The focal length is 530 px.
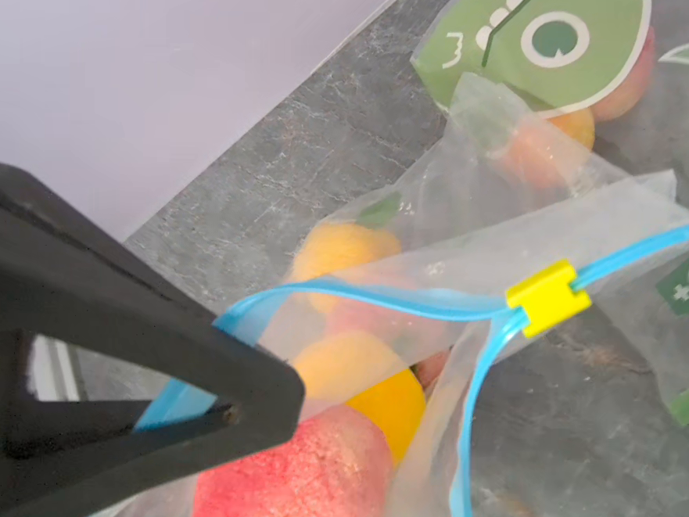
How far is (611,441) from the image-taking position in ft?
0.960

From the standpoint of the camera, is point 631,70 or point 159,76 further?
point 159,76

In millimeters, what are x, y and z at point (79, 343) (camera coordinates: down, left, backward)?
(13, 44, -90)

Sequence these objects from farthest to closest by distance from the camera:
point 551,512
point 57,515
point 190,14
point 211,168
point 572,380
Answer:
point 211,168 → point 190,14 → point 572,380 → point 551,512 → point 57,515

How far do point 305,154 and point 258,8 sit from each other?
0.166 m

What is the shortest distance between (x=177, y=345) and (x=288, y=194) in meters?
0.421

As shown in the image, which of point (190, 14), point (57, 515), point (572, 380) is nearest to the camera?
point (57, 515)

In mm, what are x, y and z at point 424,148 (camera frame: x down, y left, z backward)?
(-91, -72, -464)

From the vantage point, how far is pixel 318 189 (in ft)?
1.631

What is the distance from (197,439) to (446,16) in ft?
1.251

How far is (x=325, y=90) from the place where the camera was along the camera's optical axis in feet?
1.857

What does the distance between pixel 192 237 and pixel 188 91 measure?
151 mm

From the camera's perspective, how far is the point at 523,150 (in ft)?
1.121

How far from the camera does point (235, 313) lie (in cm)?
11.6

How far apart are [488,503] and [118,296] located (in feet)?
0.915

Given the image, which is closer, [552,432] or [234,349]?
[234,349]

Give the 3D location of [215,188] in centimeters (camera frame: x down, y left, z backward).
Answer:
(-6.9, 13.4, -56.5)

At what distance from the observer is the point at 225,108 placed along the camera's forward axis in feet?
1.979

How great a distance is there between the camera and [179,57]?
55.6 cm

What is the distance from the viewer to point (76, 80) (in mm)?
523

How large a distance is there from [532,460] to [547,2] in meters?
0.287

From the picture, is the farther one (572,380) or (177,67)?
(177,67)

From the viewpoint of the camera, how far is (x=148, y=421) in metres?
0.112
